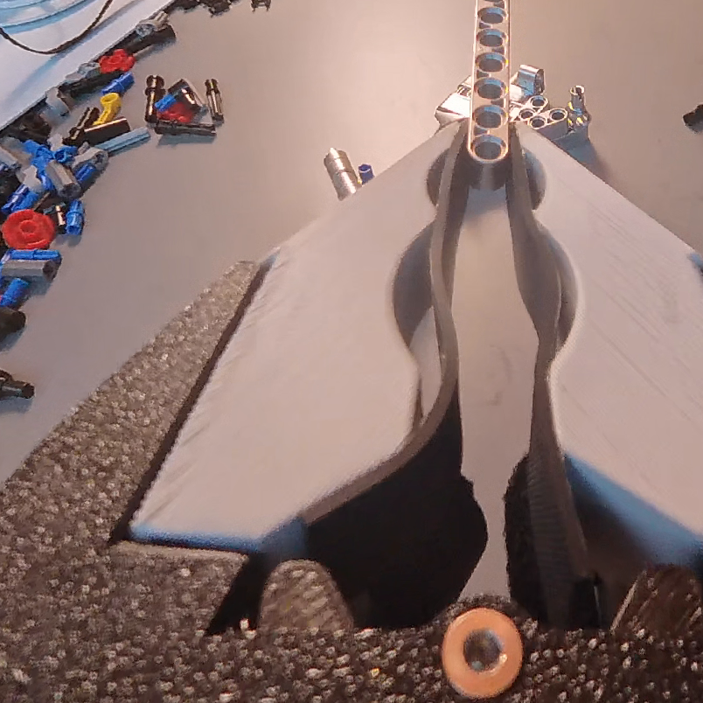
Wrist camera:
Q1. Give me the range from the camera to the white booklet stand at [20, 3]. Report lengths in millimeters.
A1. The white booklet stand at [20, 3] sits about 365 millimeters away.

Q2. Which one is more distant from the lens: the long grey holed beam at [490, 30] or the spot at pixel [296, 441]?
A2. The long grey holed beam at [490, 30] is the more distant one.

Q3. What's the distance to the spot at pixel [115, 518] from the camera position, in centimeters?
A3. Estimated at 7.5 centimeters.

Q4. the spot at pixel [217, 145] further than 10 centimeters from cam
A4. yes

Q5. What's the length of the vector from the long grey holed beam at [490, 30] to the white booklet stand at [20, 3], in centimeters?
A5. Roughly 32.2 centimeters in a straight line.

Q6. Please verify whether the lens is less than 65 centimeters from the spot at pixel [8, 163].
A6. yes

